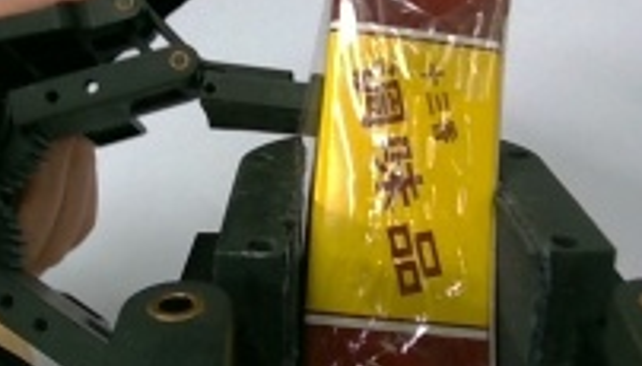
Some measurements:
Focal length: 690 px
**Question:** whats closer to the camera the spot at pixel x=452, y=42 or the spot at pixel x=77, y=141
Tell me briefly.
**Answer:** I'd say the spot at pixel x=452, y=42.

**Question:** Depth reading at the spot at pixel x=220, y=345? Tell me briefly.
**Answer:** Its depth is about 2.6 inches.

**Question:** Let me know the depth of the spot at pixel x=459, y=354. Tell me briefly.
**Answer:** Around 3.4 inches.

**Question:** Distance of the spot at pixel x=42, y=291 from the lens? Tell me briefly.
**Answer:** The depth is 6.6 inches.

